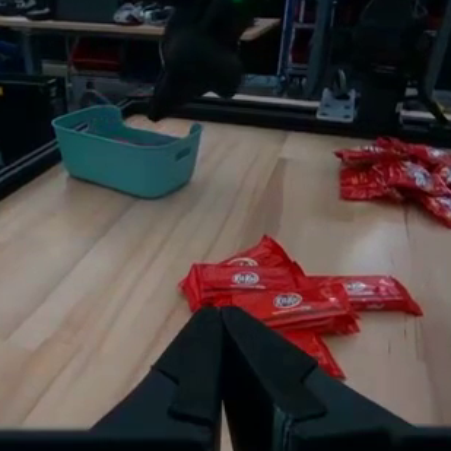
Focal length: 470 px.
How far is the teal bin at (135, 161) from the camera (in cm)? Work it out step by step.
Real span ≈ 14.9 cm
Edges: (57, 136), (194, 166)
Span in pixels = sqrt((194 - 57)^2 + (166 - 136)^2) = 140 px
Distance = focal length * real span / span in pixels = 470 * 14.9 / 140 = 50.0 cm
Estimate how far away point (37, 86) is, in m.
2.272
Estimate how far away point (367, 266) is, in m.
0.382
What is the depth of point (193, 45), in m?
0.357
